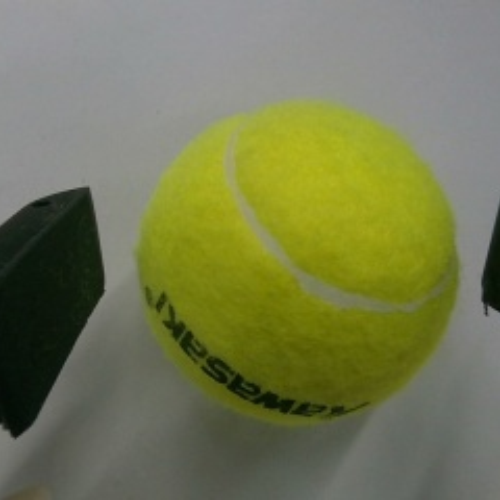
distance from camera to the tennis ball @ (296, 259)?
2.7 inches
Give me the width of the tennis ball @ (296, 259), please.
2.3 inches
